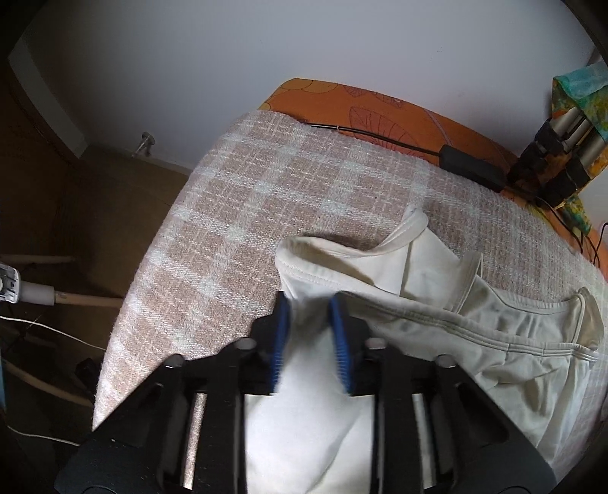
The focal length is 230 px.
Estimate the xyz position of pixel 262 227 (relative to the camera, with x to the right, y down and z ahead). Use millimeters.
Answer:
(-28, -8, 145)

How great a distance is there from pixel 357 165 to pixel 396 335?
11.6 cm

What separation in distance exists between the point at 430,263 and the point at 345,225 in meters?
0.057

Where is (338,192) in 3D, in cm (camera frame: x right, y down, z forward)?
(2.1, -3.1, 15.3)

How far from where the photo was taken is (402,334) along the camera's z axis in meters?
0.102

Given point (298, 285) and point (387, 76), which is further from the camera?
point (387, 76)

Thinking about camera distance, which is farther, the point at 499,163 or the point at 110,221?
the point at 110,221

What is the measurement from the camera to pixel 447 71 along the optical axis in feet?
0.476

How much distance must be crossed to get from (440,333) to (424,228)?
0.180 ft

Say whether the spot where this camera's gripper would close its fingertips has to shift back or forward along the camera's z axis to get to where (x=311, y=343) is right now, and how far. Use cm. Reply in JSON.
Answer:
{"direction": "back", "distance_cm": 2.4}

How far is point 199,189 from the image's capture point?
0.522 ft

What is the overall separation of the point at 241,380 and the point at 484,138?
0.289m

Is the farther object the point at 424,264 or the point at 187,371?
the point at 424,264

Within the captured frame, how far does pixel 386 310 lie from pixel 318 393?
0.054 m

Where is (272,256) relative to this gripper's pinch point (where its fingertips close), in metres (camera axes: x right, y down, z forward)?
(-0.021, -0.026, 0.008)

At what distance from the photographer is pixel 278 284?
0.131m

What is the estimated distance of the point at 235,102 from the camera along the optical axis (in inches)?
11.79

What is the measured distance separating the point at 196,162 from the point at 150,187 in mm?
222

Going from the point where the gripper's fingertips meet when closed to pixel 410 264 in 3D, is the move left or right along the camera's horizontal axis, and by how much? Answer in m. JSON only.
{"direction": "right", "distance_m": 0.051}

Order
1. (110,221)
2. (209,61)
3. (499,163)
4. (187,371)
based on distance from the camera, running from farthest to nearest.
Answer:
(110,221) > (209,61) > (499,163) > (187,371)

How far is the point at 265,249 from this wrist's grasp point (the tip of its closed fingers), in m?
0.041

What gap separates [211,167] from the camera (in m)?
0.167

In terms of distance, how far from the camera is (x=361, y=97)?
202mm

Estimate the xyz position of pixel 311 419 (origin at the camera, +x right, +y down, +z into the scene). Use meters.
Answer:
(0.002, 0.091, 0.092)

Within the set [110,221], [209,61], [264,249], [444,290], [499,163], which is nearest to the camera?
[444,290]

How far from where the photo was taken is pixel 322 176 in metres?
0.158

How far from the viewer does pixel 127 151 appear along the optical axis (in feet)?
2.029
